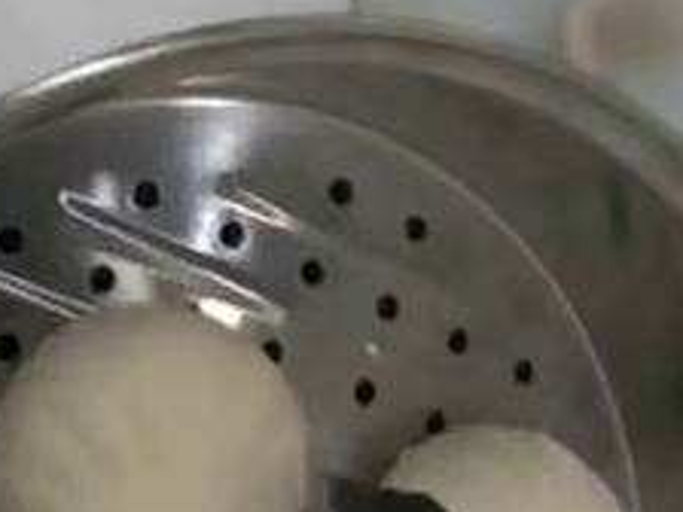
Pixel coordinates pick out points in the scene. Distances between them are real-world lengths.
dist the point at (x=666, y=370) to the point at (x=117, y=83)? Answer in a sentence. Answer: The actual distance between the point at (x=666, y=370) and the point at (x=117, y=83) is close to 7.4 in.
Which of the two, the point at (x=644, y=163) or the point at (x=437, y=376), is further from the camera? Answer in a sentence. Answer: Of the two, the point at (x=644, y=163) and the point at (x=437, y=376), the farther is the point at (x=437, y=376).
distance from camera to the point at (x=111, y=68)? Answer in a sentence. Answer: The point at (x=111, y=68) is at a depth of 6.2 in.
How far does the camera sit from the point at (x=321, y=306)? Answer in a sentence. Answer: Relative to the camera, the point at (x=321, y=306) sits at a depth of 10.4 in.
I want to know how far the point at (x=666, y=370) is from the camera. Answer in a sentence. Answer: The z-distance from the camera to the point at (x=666, y=370) is 11.5 in.
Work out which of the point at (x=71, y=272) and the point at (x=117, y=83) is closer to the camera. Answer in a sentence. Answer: In this photo, of the point at (x=71, y=272) and the point at (x=117, y=83), the one closer to the camera is the point at (x=117, y=83).
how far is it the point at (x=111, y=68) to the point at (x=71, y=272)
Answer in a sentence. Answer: The point at (x=111, y=68) and the point at (x=71, y=272) sit about 3.3 in from each other.
